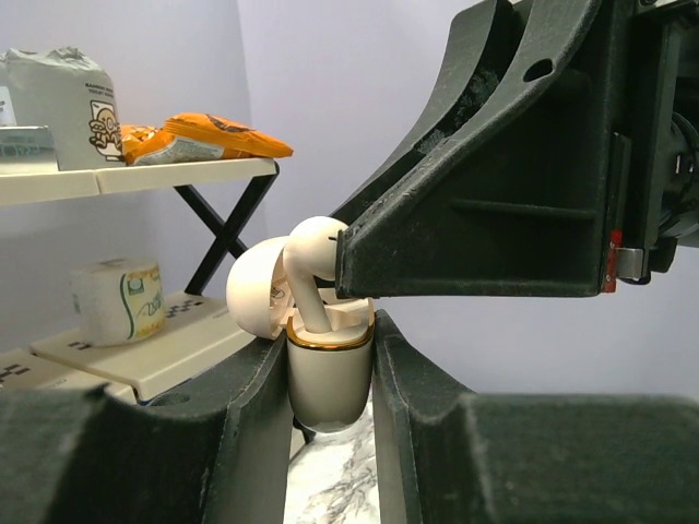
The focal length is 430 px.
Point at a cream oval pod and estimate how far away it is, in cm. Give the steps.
Position in the image: (331, 333)
Edge pixels: (277, 238), (342, 428)
Size in pixels = sqrt((342 - 277)^2 + (428 - 238)^2) = 201 px
Physical size ≈ 5.3 cm
Depth = focal length * physical size / size in pixels = 430 * 5.3 / 201 = 11.3 cm
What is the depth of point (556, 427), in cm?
3.2
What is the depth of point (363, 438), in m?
0.672
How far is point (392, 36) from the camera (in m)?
0.715
